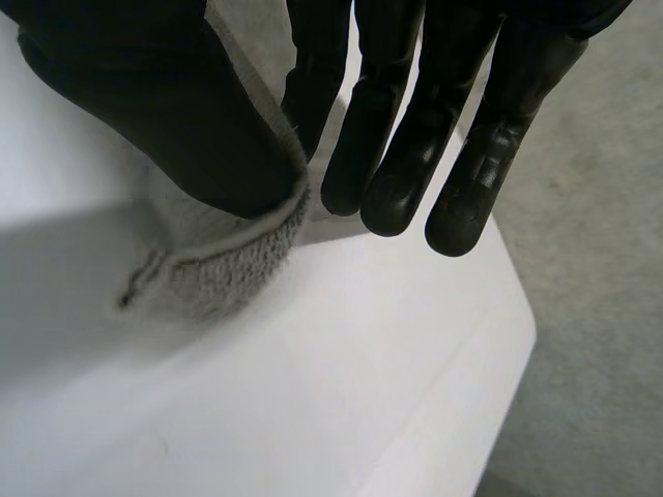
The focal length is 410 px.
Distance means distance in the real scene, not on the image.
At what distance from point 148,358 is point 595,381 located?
769 millimetres

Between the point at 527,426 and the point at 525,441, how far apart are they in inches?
1.59

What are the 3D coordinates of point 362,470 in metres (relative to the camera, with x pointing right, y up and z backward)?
(0.027, -0.179, -0.322)

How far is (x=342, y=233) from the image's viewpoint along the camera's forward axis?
15.04 inches

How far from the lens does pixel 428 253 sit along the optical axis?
50.2cm

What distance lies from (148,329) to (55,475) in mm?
77

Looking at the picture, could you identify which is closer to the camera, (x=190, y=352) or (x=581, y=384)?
(x=190, y=352)

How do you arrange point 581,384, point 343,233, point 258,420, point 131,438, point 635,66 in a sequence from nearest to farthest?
point 131,438, point 258,420, point 343,233, point 635,66, point 581,384

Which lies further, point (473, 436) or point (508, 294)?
point (508, 294)

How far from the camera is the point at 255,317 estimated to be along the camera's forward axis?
28.7 cm

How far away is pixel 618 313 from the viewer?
2.158ft

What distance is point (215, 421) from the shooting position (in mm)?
245

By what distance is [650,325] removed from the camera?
0.64m

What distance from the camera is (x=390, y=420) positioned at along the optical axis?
362mm

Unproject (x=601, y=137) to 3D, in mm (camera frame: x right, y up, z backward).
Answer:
(408, 161, -603)

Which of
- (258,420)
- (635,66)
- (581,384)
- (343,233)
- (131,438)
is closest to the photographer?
(131,438)

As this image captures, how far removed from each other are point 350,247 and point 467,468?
28.1 centimetres

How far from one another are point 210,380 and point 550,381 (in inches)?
28.53

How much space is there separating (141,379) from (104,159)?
0.13 metres

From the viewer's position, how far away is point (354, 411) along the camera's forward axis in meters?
0.33

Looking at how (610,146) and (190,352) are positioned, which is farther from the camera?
(610,146)

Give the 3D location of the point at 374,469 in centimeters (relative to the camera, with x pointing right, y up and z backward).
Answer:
(3.8, -18.4, -33.2)

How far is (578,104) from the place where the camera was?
1.991 ft
